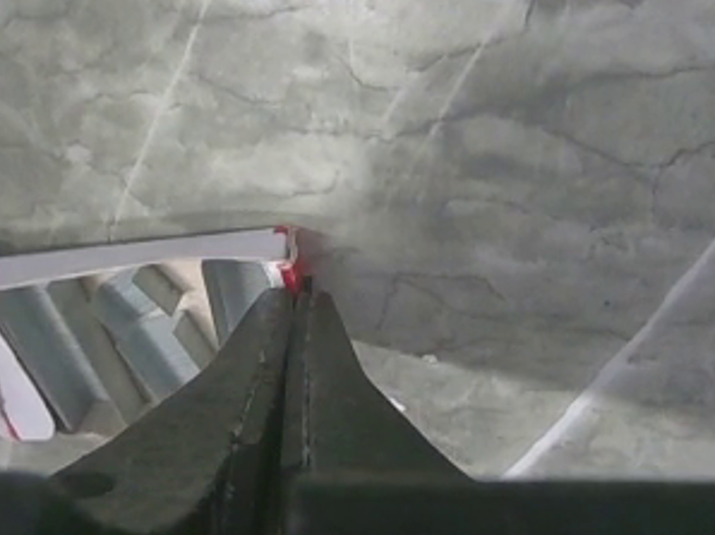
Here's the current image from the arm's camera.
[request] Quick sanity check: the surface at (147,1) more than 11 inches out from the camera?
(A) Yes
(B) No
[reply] (B)
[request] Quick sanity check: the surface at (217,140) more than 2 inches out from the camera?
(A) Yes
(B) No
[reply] (A)
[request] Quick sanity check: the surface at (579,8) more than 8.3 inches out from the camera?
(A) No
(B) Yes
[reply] (A)
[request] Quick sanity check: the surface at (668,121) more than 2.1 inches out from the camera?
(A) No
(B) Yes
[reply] (B)
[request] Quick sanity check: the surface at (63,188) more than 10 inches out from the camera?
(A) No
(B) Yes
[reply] (A)
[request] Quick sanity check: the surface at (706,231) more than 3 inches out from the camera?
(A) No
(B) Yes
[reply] (B)
